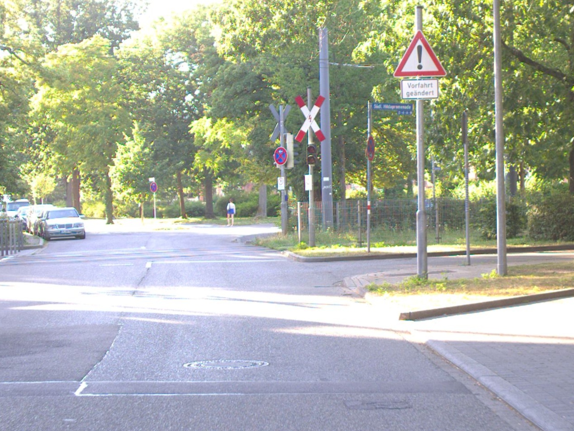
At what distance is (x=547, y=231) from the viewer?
127 ft

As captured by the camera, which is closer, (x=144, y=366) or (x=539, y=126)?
(x=144, y=366)

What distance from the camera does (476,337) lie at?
53.6 feet

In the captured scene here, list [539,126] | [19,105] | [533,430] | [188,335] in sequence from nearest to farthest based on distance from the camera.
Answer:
[533,430], [188,335], [539,126], [19,105]

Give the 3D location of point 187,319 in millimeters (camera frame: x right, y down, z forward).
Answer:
(-1272, 1311, 19722)

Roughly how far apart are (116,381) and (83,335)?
4532 millimetres

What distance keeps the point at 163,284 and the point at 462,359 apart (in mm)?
13993

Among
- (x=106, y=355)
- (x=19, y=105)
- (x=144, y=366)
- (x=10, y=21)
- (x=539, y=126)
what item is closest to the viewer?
(x=144, y=366)

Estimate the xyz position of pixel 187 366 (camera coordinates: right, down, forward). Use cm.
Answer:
(-91, 136, 1415)

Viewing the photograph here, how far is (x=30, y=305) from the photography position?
23.1 metres

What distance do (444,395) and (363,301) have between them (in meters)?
10.7

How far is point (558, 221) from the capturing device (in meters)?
37.8

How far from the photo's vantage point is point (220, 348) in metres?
15.8

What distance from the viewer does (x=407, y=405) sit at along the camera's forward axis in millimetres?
11396

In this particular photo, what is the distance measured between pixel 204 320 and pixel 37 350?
162 inches

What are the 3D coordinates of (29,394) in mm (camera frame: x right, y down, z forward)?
(-2001, 1377, 12057)

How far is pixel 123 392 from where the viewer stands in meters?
12.0

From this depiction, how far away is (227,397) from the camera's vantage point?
39.1ft

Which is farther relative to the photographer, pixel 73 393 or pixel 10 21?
pixel 10 21

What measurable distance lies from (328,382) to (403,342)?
384 centimetres

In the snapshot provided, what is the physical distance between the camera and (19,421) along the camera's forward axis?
10635 mm

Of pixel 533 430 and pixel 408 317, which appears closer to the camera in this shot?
pixel 533 430

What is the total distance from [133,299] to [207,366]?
995cm
